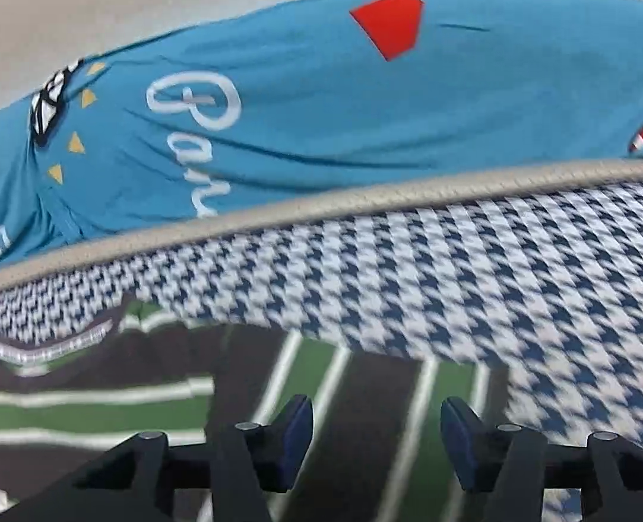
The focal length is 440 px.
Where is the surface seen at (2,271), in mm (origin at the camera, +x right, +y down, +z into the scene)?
(-352, 2, 394)

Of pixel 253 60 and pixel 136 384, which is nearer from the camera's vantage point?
pixel 136 384

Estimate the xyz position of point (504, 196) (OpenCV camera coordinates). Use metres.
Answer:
(0.144, -0.054, 0.330)

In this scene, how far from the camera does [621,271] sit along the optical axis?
0.777 feet

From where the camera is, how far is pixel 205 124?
0.352 metres

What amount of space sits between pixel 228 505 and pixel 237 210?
0.321 metres

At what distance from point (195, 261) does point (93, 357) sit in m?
0.108

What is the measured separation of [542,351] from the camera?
21.0 cm

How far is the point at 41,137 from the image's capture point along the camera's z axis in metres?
0.356

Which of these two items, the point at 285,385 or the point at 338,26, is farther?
the point at 338,26

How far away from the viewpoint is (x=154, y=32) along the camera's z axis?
1.258ft

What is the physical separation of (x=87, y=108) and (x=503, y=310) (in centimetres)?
38.1

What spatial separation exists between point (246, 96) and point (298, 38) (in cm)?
6.4

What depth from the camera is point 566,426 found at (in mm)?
173

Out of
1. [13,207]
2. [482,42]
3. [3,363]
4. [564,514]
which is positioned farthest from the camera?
[13,207]

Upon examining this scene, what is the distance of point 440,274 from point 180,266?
0.639ft

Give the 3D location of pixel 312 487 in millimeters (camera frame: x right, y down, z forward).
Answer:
(-6, 101, 180)

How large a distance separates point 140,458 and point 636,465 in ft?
0.324

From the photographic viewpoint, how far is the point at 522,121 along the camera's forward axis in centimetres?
33.4

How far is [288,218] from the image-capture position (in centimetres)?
34.9

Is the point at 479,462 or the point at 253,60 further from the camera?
the point at 253,60

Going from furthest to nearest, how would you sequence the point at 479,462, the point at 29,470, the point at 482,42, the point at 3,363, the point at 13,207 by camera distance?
1. the point at 13,207
2. the point at 482,42
3. the point at 3,363
4. the point at 29,470
5. the point at 479,462

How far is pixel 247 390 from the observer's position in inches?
8.77
